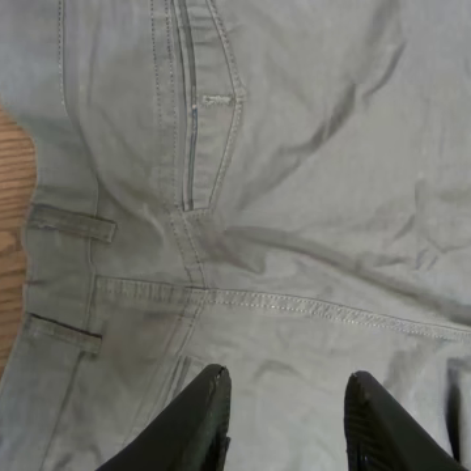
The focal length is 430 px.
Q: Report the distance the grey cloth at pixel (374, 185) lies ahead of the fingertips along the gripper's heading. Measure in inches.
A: approx. 8.2 in
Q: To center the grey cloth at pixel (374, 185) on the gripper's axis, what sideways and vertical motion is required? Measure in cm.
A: right 5.8 cm, then down 2.5 cm
